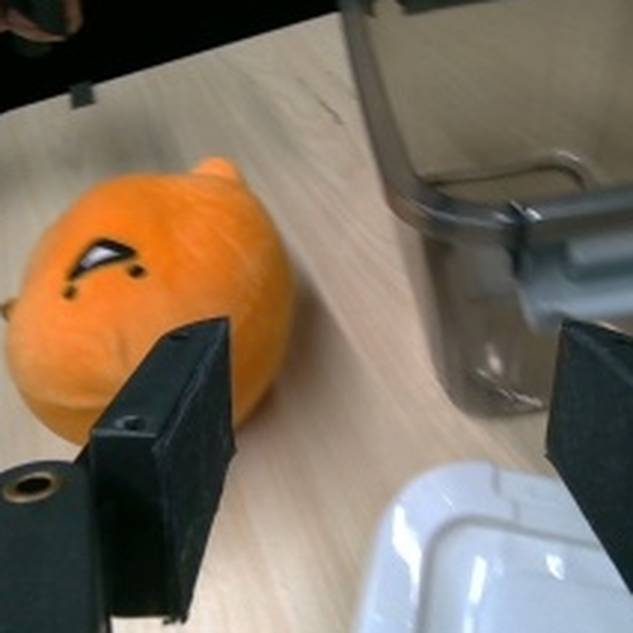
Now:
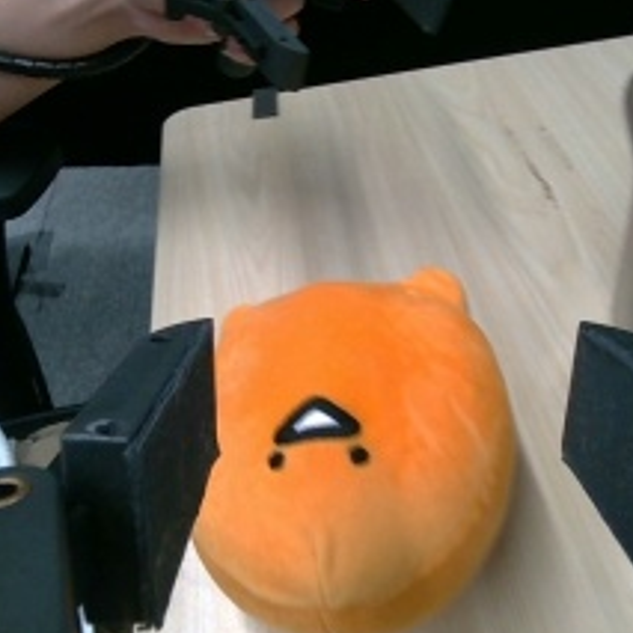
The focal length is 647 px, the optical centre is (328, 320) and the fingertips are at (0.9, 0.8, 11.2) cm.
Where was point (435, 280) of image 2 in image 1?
[214, 167]
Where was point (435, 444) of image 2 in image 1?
[202, 257]
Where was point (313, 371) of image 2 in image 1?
[95, 224]
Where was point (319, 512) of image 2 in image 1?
[109, 321]
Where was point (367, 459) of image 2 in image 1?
[143, 273]
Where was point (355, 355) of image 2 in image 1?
[131, 208]
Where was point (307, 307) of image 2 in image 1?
[96, 191]
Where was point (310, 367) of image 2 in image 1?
[93, 222]
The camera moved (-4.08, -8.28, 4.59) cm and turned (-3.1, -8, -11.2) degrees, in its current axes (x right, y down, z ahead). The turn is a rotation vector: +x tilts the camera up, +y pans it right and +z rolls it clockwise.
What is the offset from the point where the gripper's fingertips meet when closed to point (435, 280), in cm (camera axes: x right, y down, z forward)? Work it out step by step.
In image 1: (214, 167)
Lens distortion: small
Without the rotation = (214, 167) rotated by (3.1, 8, 11.2) degrees = (339, 121)
Shift in y = 121 - 280 = -159 px
Pixels from centre = 121 - 320 = -199 px
Depth = (focal length * move down - pixels from centre * move ahead) / shift = (647 * (-8.28) - (-199) * 4.59) / (-159) = (-5357.16 - (-913.41)) / (-159) = -4443.75 / (-159) = 27.9 cm
Right of the camera = (x - centre x) * depth / focal length = (435 - 328) * 27.9 / 647 = 4.6 cm
Down from the camera = (y - centre y) * depth / focal length = (280 - 320) * 27.9 / 647 = -1.7 cm
Offset = (right, down, depth) - fingertips = (4.6, -1.7, 27.9) - (0.9, 0.8, 11.2) = (3.7, -2.5, 16.7) cm
Between the fingers? no
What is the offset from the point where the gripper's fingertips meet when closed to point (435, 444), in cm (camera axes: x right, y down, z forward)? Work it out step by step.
In image 1: (202, 257)
Lens distortion: small
Without the rotation = (202, 257) rotated by (3.1, 8, 11.2) degrees = (311, 208)
Shift in y = 208 - 444 = -236 px
Pixels from centre = 208 - 320 = -112 px
Depth = (focal length * move down - pixels from centre * move ahead) / shift = (647 * (-8.28) - (-112) * 4.59) / (-236) = (-5357.16 - (-514.08)) / (-236) = -4843.08 / (-236) = 20.5 cm
Right of the camera = (x - centre x) * depth / focal length = (435 - 328) * 20.5 / 647 = 3.4 cm
Down from the camera = (y - centre y) * depth / focal length = (444 - 320) * 20.5 / 647 = 3.9 cm
Offset = (right, down, depth) - fingertips = (3.4, 3.9, 20.5) - (0.9, 0.8, 11.2) = (2.5, 3.1, 9.3) cm
Between the fingers? no
